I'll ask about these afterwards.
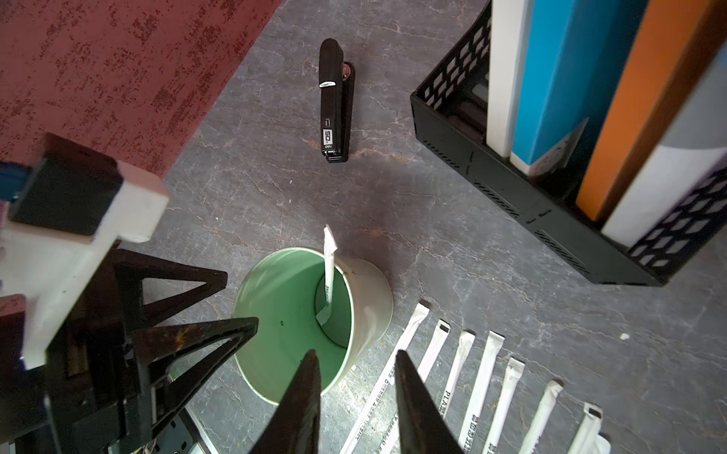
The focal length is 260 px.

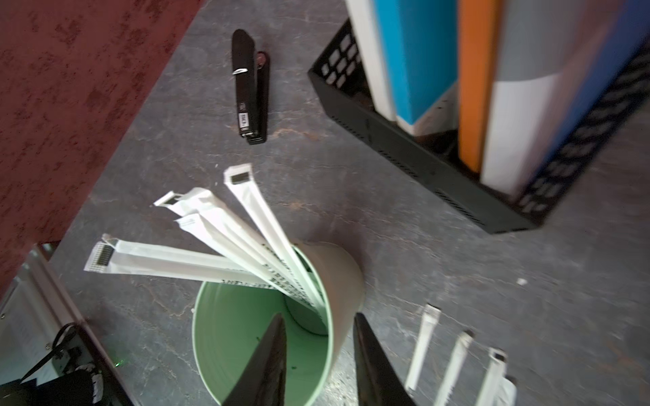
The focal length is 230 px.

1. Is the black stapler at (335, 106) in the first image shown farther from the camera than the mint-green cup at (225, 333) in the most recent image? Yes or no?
Yes.
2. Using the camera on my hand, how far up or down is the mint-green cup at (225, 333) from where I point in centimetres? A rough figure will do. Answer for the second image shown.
9 down
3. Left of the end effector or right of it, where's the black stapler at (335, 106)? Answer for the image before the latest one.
left
